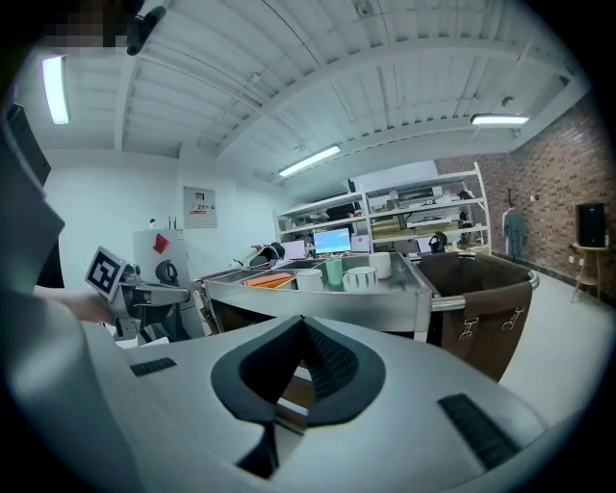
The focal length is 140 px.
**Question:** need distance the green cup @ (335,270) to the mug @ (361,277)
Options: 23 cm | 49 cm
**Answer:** 23 cm

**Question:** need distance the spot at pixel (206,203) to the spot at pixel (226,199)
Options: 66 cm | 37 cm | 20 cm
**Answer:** 37 cm

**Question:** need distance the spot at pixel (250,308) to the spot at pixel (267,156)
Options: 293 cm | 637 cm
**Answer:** 293 cm

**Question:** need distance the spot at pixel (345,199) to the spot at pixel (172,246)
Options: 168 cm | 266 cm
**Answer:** 266 cm

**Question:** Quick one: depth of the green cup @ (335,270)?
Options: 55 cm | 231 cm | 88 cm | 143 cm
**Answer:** 55 cm

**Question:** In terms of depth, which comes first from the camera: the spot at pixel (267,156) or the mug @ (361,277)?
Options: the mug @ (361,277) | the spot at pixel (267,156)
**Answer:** the mug @ (361,277)

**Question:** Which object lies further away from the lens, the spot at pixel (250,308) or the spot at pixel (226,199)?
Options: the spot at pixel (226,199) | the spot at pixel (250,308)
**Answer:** the spot at pixel (226,199)

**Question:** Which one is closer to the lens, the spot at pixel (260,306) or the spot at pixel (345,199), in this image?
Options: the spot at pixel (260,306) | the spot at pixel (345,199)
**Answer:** the spot at pixel (260,306)

